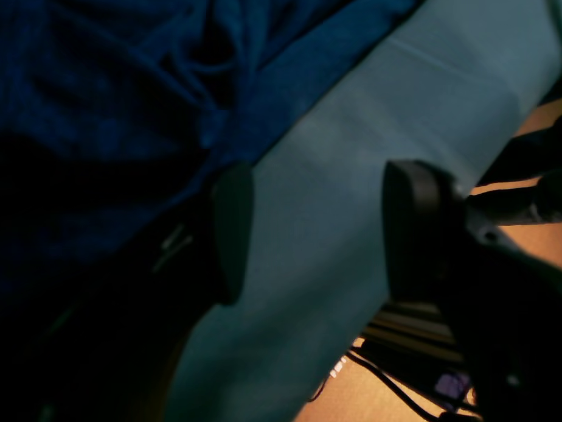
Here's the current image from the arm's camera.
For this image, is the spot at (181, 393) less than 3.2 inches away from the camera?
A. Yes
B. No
B
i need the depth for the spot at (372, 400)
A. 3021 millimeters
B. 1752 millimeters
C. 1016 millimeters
C
